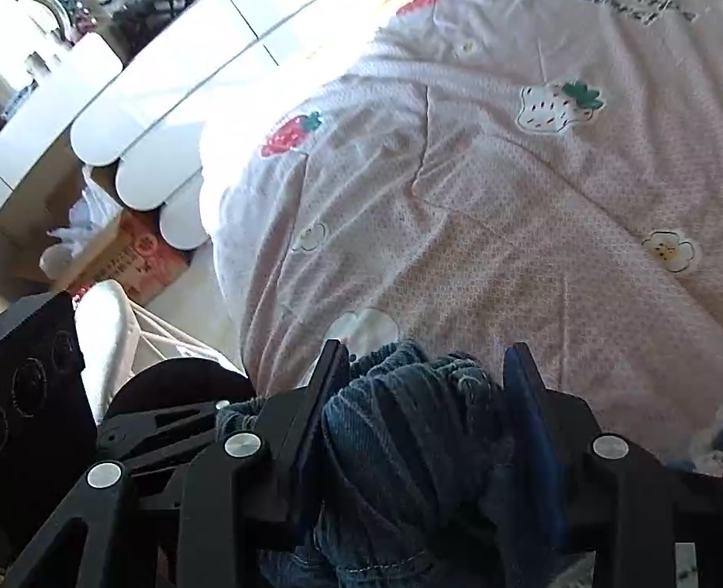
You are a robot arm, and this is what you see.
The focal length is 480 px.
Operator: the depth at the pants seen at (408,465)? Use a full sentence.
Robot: Looking through the camera, the pants seen at (408,465) is about 98 mm away.
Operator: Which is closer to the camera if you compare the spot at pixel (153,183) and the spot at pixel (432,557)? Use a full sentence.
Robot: In the comparison between the spot at pixel (153,183) and the spot at pixel (432,557), the closer to the camera is the spot at pixel (432,557).
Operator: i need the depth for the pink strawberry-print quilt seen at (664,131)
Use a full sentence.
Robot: The distance between the lens and the pink strawberry-print quilt seen at (664,131) is 255 mm.
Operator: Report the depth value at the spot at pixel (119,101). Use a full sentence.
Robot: The estimated depth of the spot at pixel (119,101) from the camera is 1167 mm.
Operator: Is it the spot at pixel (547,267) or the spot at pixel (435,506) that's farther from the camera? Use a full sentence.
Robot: Seen from the camera, of the spot at pixel (547,267) and the spot at pixel (435,506) the further one is the spot at pixel (547,267).
